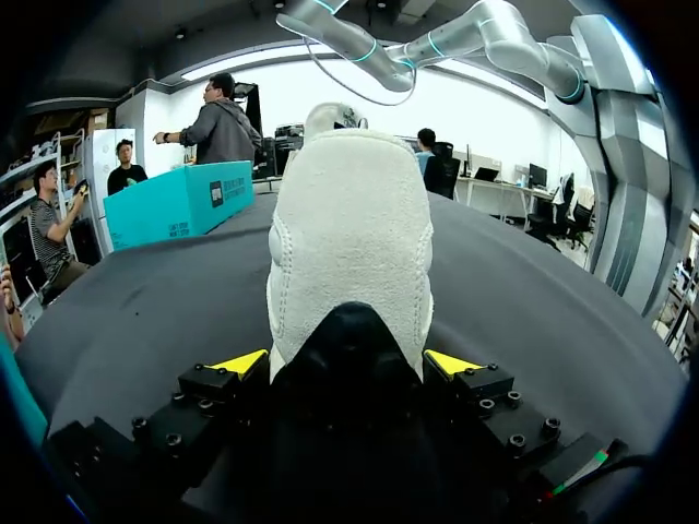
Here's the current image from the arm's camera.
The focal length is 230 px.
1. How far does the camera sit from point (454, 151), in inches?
109.1 inches
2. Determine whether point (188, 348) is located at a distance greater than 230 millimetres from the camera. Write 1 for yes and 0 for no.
0
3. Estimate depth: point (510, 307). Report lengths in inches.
6.7 inches
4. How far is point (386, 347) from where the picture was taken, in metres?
0.068 metres
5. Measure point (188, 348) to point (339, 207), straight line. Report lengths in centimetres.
15.1 centimetres
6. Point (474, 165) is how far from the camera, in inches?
115.5 inches
